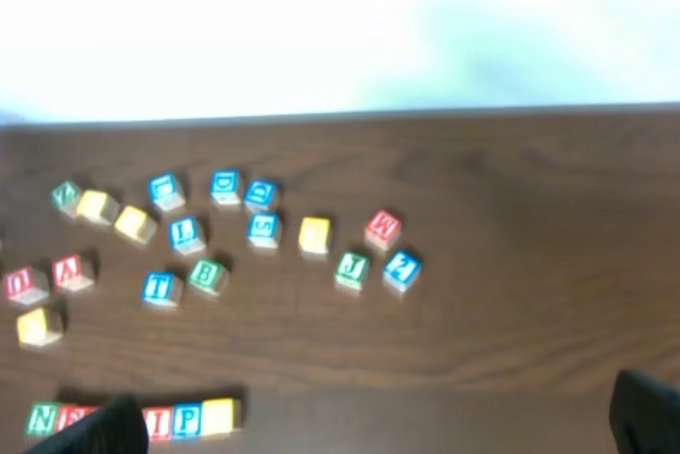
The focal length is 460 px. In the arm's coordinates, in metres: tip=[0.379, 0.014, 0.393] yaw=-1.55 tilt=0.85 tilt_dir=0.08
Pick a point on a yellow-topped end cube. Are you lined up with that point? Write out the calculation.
Yellow-topped end cube: at (315, 225)
Going straight down, the gripper lands at: (387, 450)
Gap right in the picture ≈ -0.077 m
Gap up in the picture ≈ 0.232 m
Picture right, in the arm's axes = (cos(yaw), sin(yaw)) = (cos(-1.55), sin(-1.55)) = (0.021, -1.000)
Picture up, in the arm's axes = (-sin(yaw), cos(yaw)) = (1.000, 0.021)
Move = gap right × picture right + gap up × picture up = -0.077 × (0.021, -1.000) + 0.232 × (1.000, 0.021) = (0.230, 0.082) m
New position = tip + move = (0.379, 0.014) + (0.230, 0.082) = (0.609, 0.096) m
Distance to move = √(0.230² + 0.082²) = 0.244 m
Lined up (within 0.02 m)? 0.244 ≥ 0.02, so no
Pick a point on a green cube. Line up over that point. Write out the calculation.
Green cube: at (354, 263)
Going straight down, the gripper lands at: (387, 450)
Gap right in the picture ≈ -0.033 m
Gap up in the picture ≈ 0.186 m
Picture right, in the arm's axes = (cos(yaw), sin(yaw)) = (cos(-1.55), sin(-1.55)) = (0.021, -1.000)
Picture up, in the arm's axes = (-sin(yaw), cos(yaw)) = (1.000, 0.021)
Move = gap right × picture right + gap up × picture up = -0.033 × (0.021, -1.000) + 0.186 × (1.000, 0.021) = (0.185, 0.037) m
New position = tip + move = (0.379, 0.014) + (0.185, 0.037) = (0.564, 0.051) m
Distance to move = √(0.185² + 0.037²) = 0.189 m
Lined up already (within 0.02 m)? 0.189 ≥ 0.02, so no
